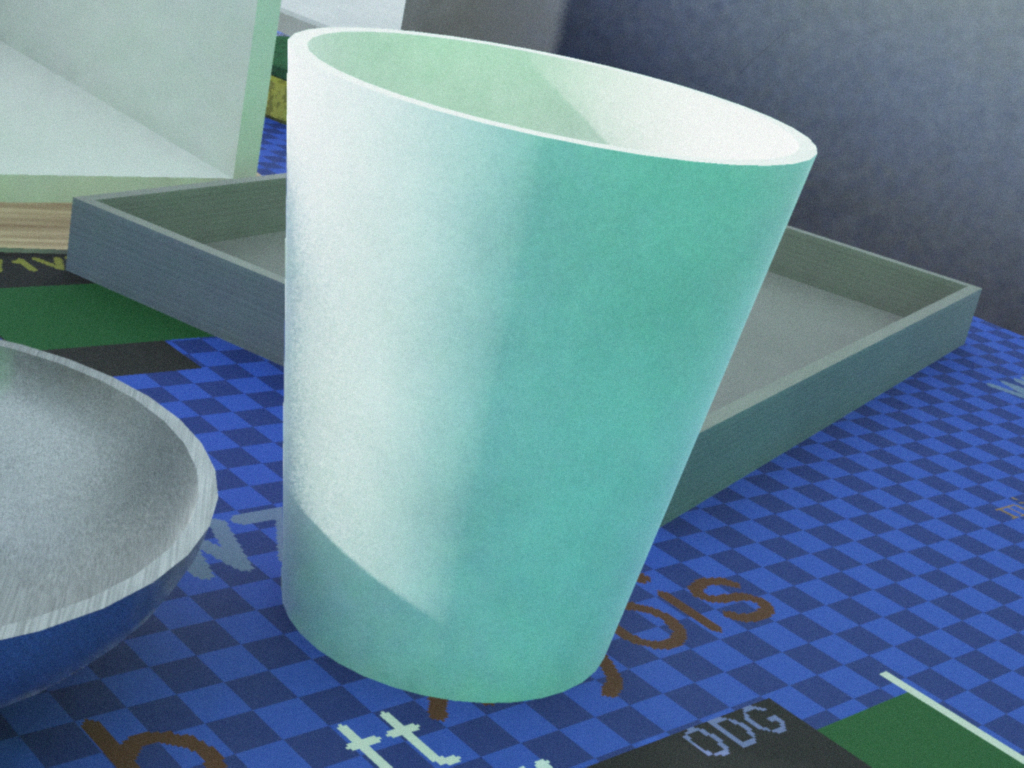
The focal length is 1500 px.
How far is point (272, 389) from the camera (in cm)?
36.7
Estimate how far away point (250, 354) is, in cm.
38.6
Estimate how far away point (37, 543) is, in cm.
26.0
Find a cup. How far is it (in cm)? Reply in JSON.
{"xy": [501, 343], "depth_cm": 22.2}
